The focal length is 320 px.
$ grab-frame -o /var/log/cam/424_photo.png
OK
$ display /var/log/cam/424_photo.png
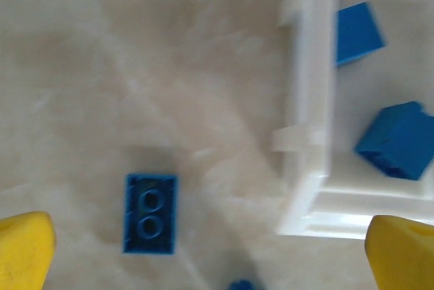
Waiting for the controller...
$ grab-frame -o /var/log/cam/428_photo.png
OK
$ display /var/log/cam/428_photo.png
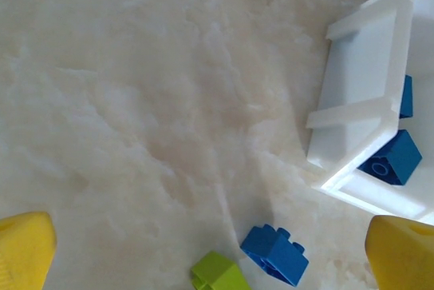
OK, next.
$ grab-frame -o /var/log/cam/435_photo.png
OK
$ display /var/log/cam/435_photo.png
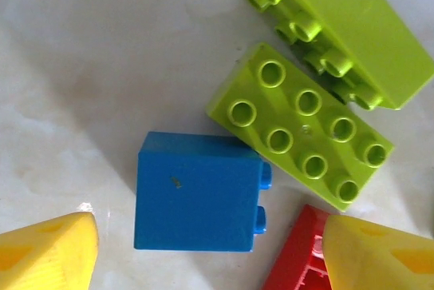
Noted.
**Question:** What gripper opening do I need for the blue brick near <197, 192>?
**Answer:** 4 cm

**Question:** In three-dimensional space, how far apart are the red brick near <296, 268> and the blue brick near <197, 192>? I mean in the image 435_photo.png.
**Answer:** 5 cm

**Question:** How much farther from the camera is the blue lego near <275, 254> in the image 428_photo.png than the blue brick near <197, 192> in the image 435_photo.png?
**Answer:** 10 cm

